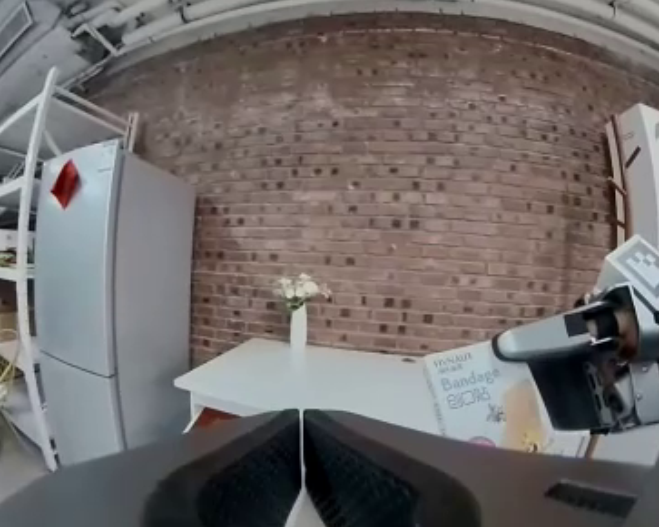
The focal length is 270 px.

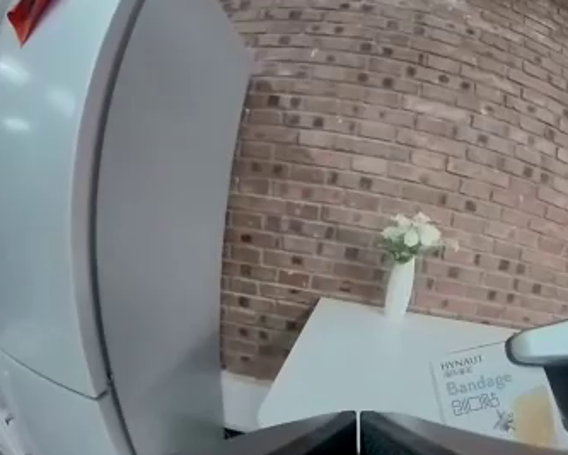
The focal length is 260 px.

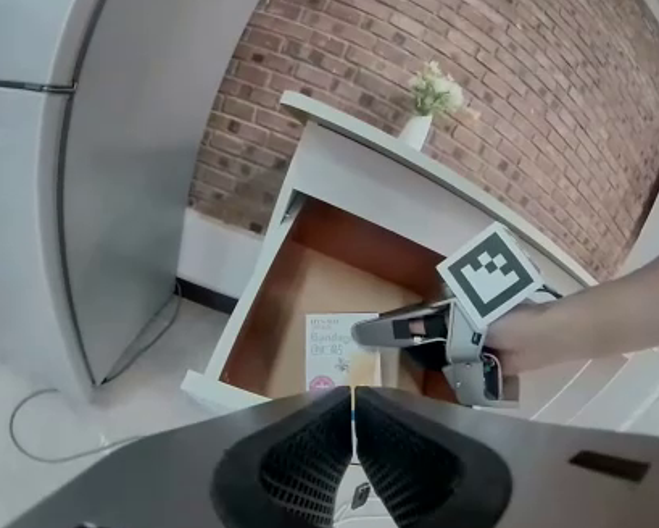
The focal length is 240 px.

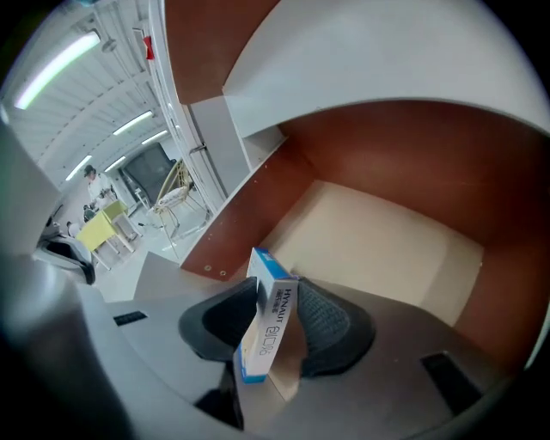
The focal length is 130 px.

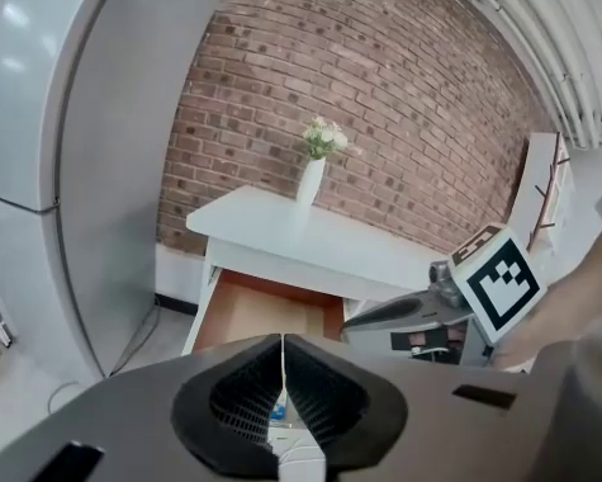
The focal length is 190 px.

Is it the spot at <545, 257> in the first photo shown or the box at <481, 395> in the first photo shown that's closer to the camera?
The box at <481, 395> in the first photo shown
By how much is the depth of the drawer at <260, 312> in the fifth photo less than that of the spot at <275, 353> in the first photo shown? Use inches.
27.3 in
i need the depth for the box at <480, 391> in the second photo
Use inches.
~4.5 in
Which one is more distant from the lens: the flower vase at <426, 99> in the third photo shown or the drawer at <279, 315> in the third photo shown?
The flower vase
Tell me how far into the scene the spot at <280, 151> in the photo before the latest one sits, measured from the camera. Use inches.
~7.6 in
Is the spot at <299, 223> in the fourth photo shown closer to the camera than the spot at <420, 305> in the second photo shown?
Yes
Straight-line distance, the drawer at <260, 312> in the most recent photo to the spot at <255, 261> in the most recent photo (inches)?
~7.2 in
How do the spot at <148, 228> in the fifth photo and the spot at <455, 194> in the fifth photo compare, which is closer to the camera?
The spot at <148, 228> in the fifth photo
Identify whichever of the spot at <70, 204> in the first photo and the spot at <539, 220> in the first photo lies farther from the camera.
The spot at <539, 220> in the first photo
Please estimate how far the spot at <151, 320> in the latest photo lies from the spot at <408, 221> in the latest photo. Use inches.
~58.8 in
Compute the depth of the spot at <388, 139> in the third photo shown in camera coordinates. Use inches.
~8.3 in
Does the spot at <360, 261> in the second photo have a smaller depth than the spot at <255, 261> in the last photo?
No
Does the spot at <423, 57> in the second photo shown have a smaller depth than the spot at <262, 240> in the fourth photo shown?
No
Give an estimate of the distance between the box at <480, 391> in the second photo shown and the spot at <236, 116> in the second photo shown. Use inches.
~35.9 in
